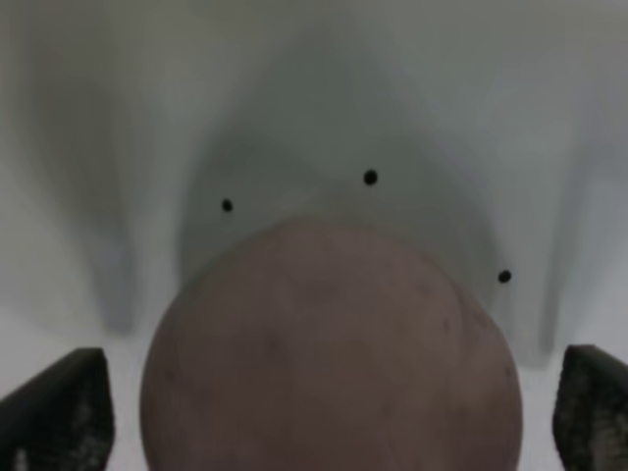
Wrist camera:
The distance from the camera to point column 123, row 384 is 13 cm.
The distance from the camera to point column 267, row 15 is 9 cm.
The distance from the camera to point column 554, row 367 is 12 cm.
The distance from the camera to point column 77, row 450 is 10 cm.
